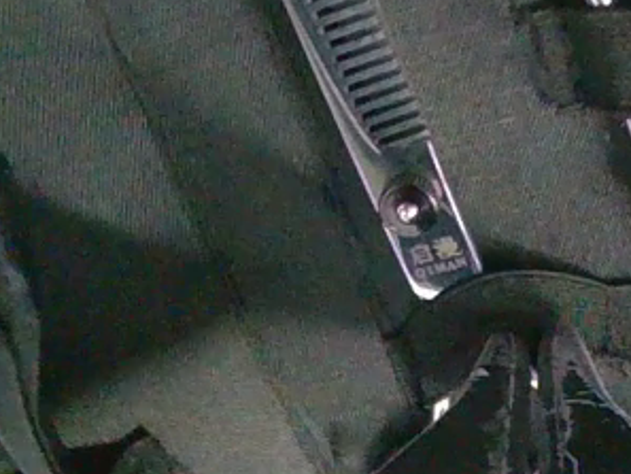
Operator: Let me know how far beyond the spot at pixel 190,166 the spot at pixel 315,409 sits along the viewing direction. Give it in inches. Number only.
Robot: 0.8
Operator: Report the depth value at the spot at pixel 194,58. Give it in inches. Number only.
Robot: 5.1
Operator: How far off is the spot at pixel 425,300 from whoever took this picture? Give it in inches. Number only.
Robot: 5.6
